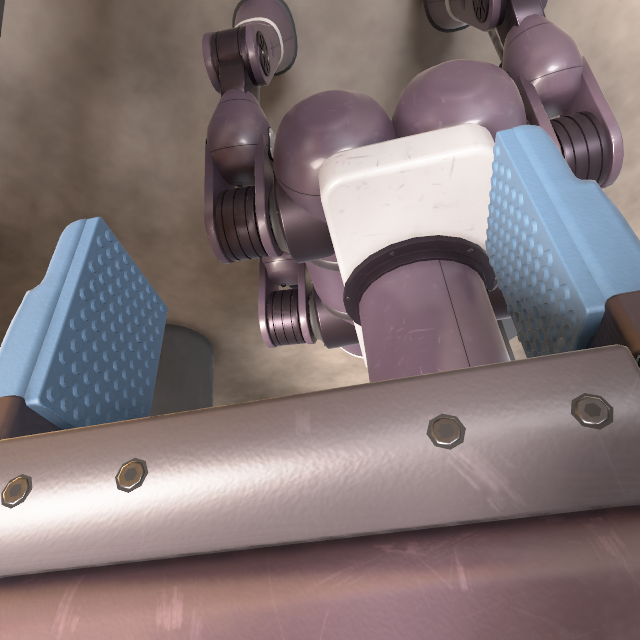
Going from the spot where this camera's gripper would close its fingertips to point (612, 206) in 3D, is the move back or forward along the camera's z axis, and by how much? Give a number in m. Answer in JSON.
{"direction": "back", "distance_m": 0.042}

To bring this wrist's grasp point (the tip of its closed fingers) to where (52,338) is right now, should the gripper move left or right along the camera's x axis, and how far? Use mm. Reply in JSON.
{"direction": "left", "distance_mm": 50}

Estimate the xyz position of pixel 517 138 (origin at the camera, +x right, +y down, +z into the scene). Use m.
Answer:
(0.043, -0.039, 0.105)

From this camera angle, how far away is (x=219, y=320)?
1676 millimetres

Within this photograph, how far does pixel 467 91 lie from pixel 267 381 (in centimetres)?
166.6

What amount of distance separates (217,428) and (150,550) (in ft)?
0.06

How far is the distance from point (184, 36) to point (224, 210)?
52.7 centimetres

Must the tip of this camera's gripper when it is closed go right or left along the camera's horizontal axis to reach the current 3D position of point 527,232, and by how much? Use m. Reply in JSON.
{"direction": "right", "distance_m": 0.046}

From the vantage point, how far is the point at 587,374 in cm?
6.3

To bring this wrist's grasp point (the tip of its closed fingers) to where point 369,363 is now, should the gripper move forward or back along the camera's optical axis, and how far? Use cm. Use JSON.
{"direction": "forward", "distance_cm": 43.6}

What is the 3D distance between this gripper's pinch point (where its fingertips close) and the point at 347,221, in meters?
0.41

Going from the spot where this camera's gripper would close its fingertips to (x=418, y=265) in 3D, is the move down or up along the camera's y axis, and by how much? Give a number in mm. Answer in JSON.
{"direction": "up", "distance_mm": 40}

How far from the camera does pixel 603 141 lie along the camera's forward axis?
55.6 centimetres

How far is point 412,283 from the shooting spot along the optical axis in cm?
54.9

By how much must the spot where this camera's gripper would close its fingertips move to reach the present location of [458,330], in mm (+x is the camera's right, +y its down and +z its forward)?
(147, 34, 377)

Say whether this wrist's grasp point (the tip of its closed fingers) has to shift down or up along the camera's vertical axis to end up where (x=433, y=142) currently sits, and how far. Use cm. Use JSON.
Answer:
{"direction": "up", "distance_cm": 15.4}

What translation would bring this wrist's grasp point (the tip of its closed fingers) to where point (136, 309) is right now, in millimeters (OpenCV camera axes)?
(-45, 20, 1)

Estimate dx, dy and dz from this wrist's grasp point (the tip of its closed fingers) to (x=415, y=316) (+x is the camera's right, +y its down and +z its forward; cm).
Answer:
(10.6, 1.9, 39.6)

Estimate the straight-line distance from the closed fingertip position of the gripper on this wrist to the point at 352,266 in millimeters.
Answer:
469

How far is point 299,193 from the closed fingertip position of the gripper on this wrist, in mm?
452
